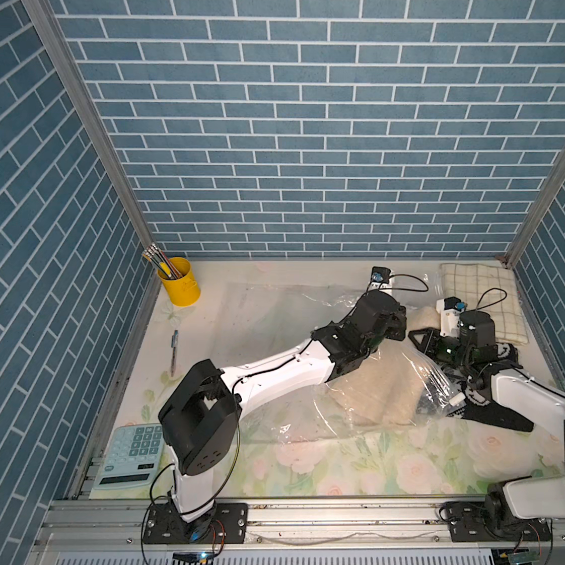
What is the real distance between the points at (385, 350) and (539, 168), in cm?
65.4
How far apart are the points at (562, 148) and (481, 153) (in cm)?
21.1
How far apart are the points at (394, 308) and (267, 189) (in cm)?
60.9
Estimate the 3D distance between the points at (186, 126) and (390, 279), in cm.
63.9
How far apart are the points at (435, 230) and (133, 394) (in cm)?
98.4
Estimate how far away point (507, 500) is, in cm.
64.5
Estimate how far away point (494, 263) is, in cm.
124.4
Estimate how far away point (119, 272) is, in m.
1.038
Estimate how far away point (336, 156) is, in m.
0.985
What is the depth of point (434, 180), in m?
1.039
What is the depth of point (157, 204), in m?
1.104
